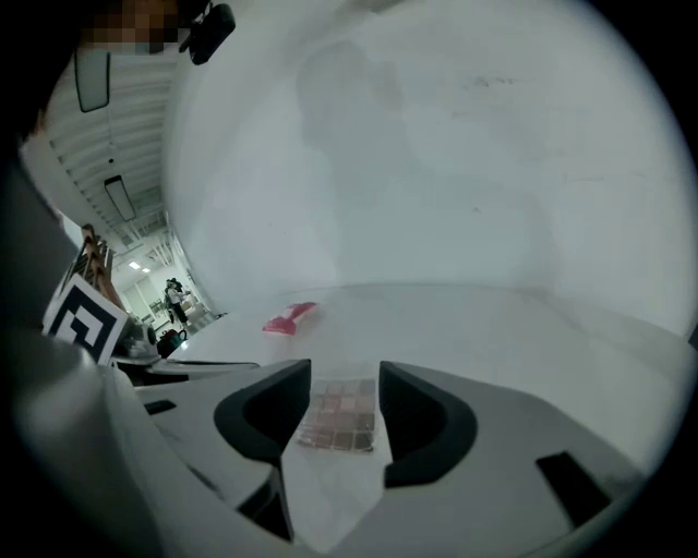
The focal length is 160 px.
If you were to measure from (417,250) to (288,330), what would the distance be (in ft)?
0.874

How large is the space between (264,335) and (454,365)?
33.7 cm

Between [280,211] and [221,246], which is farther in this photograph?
[221,246]

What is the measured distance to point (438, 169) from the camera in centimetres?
19.5

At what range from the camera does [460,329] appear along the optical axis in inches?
6.93

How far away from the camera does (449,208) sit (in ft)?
0.701

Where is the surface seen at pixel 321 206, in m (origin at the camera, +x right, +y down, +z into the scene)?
(-0.058, -0.153, 0.332)

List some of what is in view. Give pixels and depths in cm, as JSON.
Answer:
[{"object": "palette", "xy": [341, 416], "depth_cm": 13.4}]

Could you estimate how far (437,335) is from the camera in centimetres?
18.3

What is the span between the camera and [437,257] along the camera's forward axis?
10.07 inches

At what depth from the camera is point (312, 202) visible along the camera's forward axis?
33.6 centimetres

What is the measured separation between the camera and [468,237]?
0.216m

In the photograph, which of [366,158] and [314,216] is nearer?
[366,158]

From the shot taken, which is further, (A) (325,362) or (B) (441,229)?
(B) (441,229)

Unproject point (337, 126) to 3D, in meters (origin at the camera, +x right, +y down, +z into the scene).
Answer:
(-0.019, -0.267, 0.227)

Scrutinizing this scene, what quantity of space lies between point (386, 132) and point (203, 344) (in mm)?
641

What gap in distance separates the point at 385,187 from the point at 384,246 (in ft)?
0.348

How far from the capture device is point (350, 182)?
275mm
